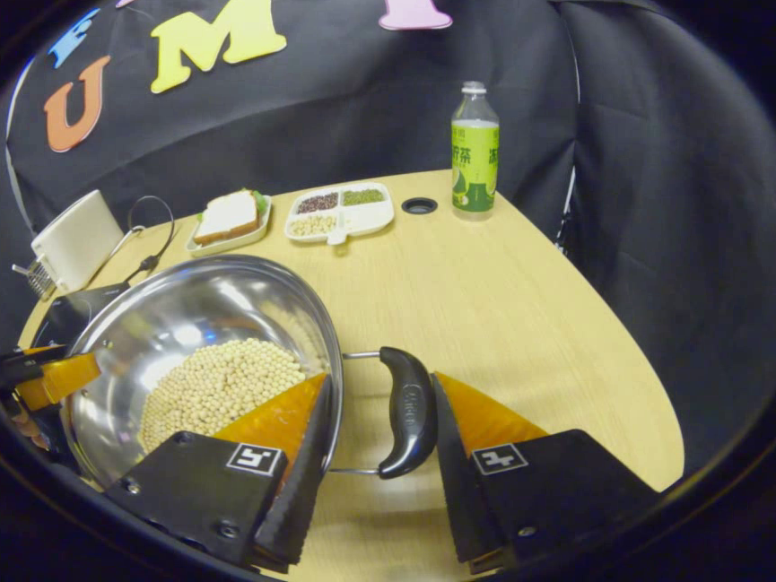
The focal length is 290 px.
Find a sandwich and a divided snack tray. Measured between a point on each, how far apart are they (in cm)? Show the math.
Sandwich: at (232, 215), depth ≈ 42.3 cm
Divided snack tray: at (360, 220), depth ≈ 39.8 cm
Offset in the image plane ≈ 21.1 cm
Depth offset = 42.3 − 39.8 = 2.5 cm
Distance = √(offset in the image plane² + depth offset²) = √(21.1² + 2.5²) = 21.2 cm
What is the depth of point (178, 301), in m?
0.23
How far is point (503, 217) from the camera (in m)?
0.38
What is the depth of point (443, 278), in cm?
30.0
